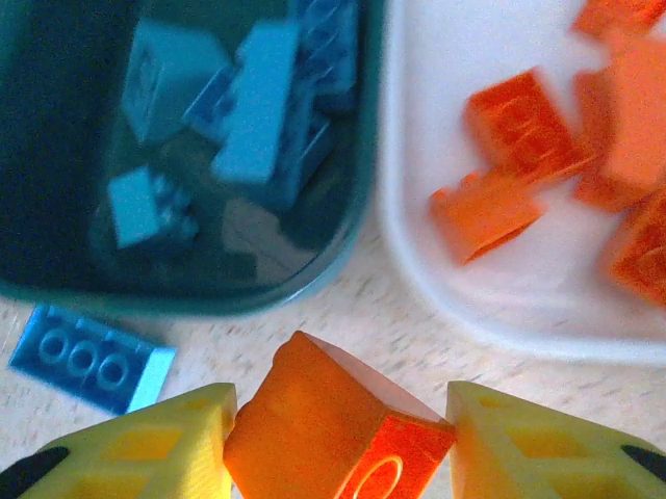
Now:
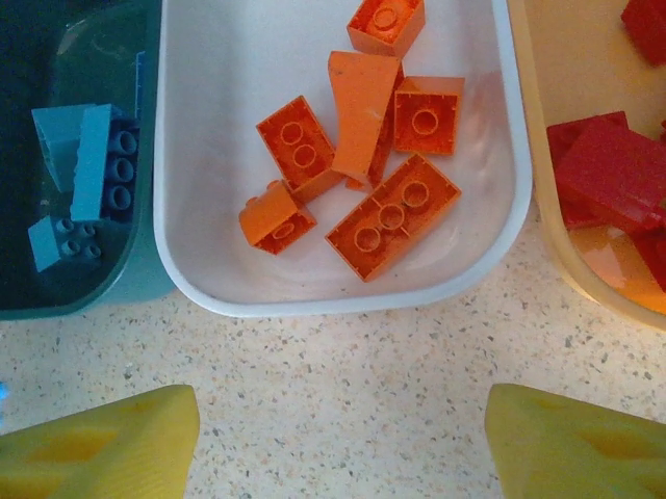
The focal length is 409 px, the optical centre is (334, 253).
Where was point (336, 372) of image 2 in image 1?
hidden
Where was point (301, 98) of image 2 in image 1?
[538, 70]
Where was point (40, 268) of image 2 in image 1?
[123, 240]
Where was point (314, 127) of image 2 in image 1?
[549, 109]
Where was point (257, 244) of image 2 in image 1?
[475, 251]
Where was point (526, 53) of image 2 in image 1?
out of view
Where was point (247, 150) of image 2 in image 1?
[426, 126]
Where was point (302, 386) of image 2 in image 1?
hidden
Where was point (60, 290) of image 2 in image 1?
[129, 274]
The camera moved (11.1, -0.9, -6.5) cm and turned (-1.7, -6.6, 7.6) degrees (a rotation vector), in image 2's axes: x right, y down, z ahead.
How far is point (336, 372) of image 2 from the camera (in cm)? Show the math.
Same point in image 1: hidden, so can't triangulate
Depth ≈ 22.1 cm
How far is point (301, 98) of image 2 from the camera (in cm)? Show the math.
Same point in image 1: (538, 70)
Lens distortion: small
With the camera's turn undone = (538, 70) rotated by (1.7, 6.6, -7.6) degrees = (574, 12)
Disparity in x = 574 − 301 = 273 px
Pixels from centre = 574 − 334 = 240 px
Depth = (focal length × move right − pixels from centre × move ahead) / disparity = (409 × 11.1 − 240 × (-6.5)) / 273 = (4539.9 − (-1560)) / 273 = 6099.9 / 273 = 22.3 cm
